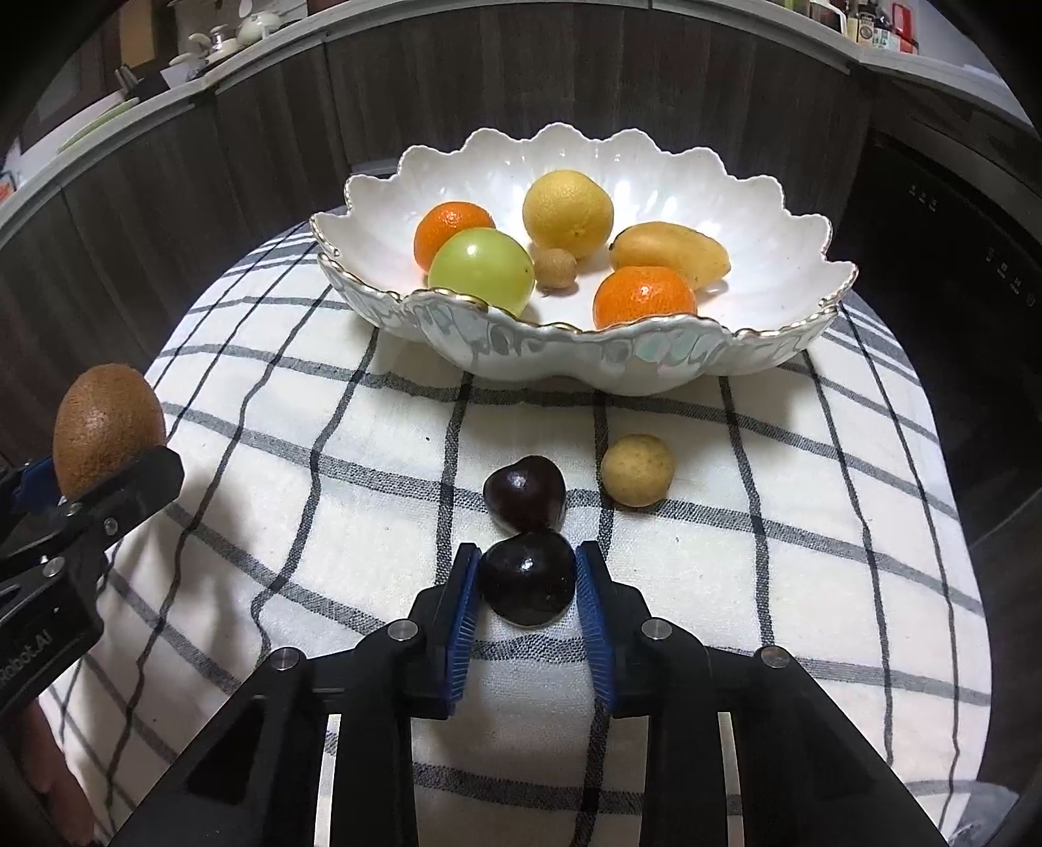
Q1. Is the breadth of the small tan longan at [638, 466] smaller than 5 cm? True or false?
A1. True

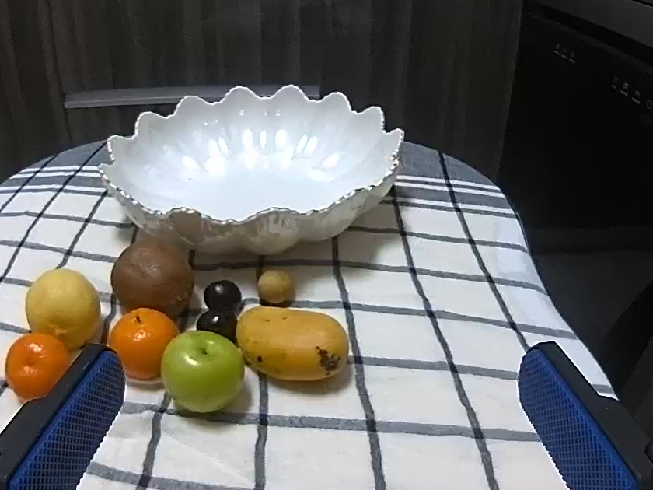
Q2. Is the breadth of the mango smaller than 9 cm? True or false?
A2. True

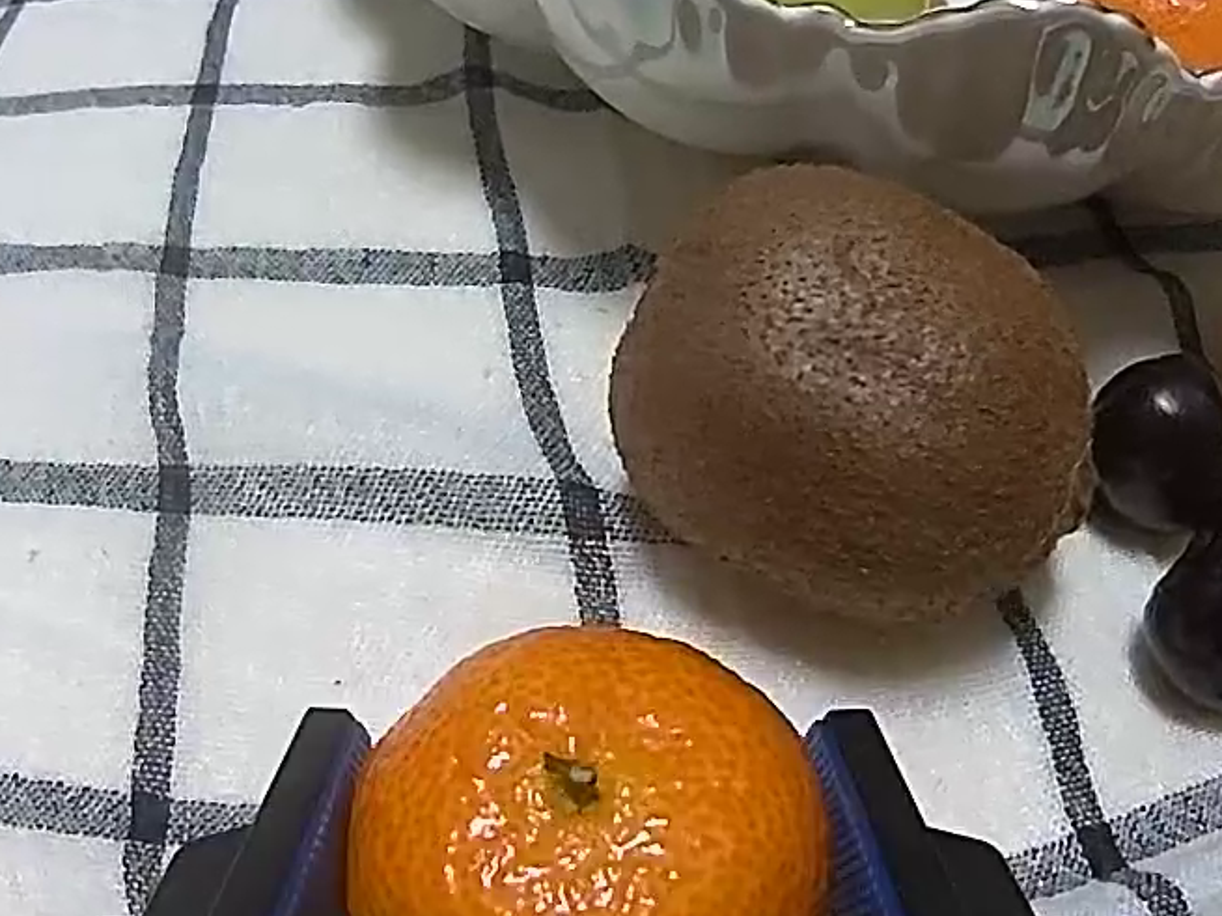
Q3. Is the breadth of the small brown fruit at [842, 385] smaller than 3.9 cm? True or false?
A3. False

